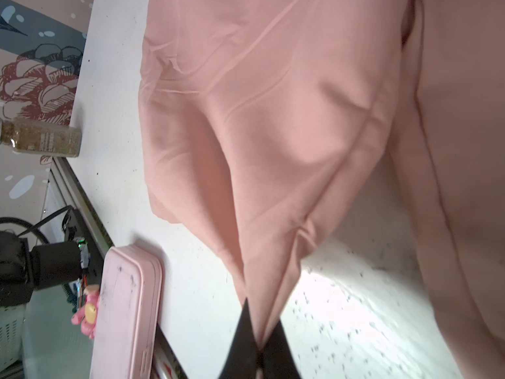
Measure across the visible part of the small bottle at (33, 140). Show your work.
True span ≈ 5.4 cm
Opposite edges: (32, 153), (36, 120)
Apparent span = √((36 − 32)² + (153 − 120)²) = 33 px
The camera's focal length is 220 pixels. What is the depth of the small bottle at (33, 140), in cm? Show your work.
Depth = focal length × true span ÷ apparent span = 220 × 5.4 ÷ 33 = 36.0 cm
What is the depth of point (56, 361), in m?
0.454
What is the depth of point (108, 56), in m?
0.369
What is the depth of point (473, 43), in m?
0.096
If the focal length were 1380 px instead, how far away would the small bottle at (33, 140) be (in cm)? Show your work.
Depth = focal length × true span ÷ apparent span = 1380 × 5.4 ÷ 33 = 225.8 cm
